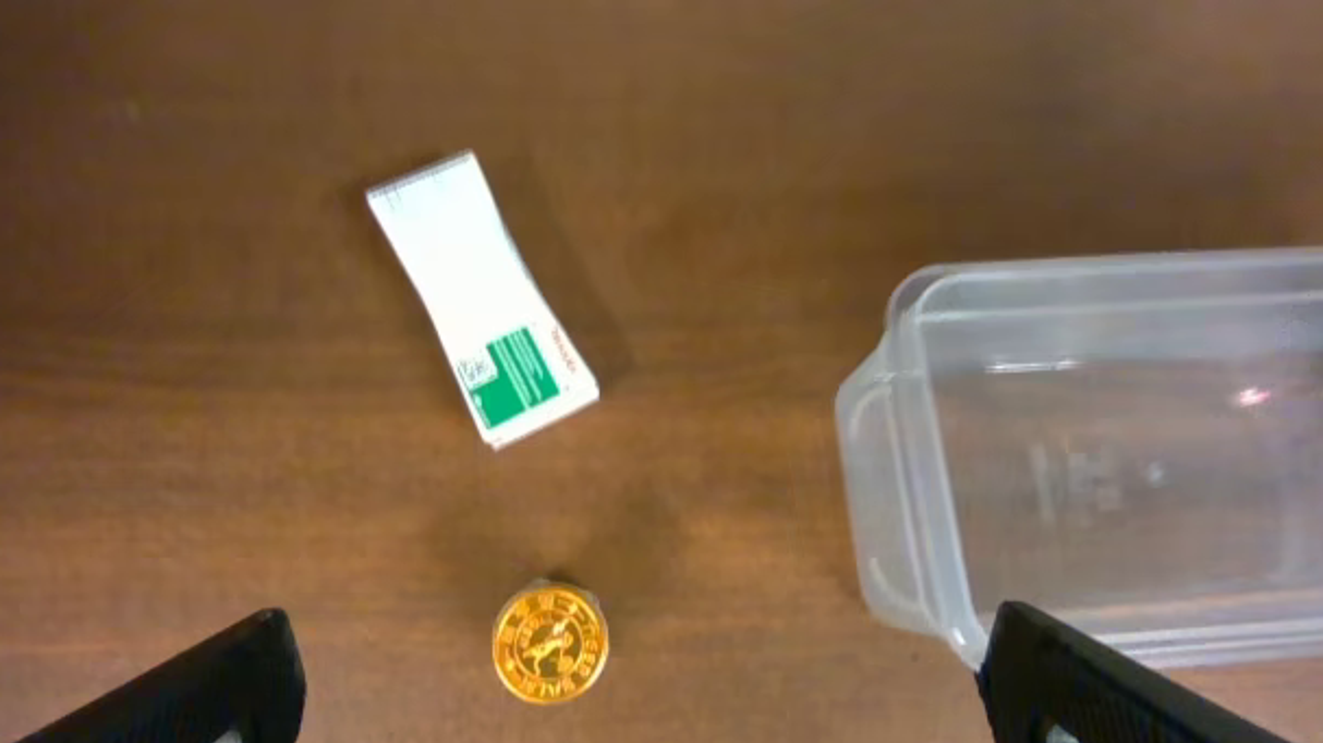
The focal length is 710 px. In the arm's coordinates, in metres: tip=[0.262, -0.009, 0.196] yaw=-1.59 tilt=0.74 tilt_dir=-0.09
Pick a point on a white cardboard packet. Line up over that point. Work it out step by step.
White cardboard packet: at (519, 367)
Spot straight below the gripper: (613, 615)
Offset right in the image ≈ -0.041 m
Offset up in the image ≈ 0.097 m
Image right, in the arm's axes = (cos(yaw), sin(yaw)) = (cos(-1.59), sin(-1.59)) = (-0.019, -1.000)
Image up, in the arm's axes = (-sin(yaw), cos(yaw)) = (1.000, -0.019)
Move = offset right × image right + offset up × image up = -0.041 × (-0.019, -1.000) + 0.097 × (1.000, -0.019) = (0.098, 0.039) m
Target = tip + move = (0.262, -0.009) + (0.098, 0.039) = (0.360, 0.030) m
Length of the move = √(0.098² + 0.039²) = 0.105 m
Lined up already (within 0.02 m)? 0.105 ≥ 0.02, so no
